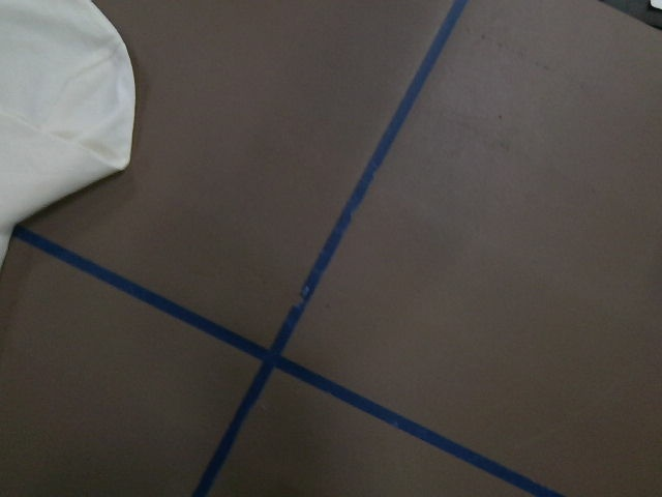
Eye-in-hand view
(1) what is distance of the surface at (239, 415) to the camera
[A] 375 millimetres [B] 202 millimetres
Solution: [A] 375 millimetres
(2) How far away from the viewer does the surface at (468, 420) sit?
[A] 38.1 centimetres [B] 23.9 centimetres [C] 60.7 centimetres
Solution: [A] 38.1 centimetres
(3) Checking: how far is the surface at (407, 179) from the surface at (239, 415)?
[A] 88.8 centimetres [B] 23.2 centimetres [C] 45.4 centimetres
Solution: [B] 23.2 centimetres
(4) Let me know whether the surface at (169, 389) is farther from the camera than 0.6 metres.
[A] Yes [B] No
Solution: [B] No
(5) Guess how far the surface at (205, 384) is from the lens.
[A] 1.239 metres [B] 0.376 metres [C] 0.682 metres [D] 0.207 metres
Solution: [B] 0.376 metres
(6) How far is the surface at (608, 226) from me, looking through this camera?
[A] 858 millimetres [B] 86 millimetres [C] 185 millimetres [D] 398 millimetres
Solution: [D] 398 millimetres
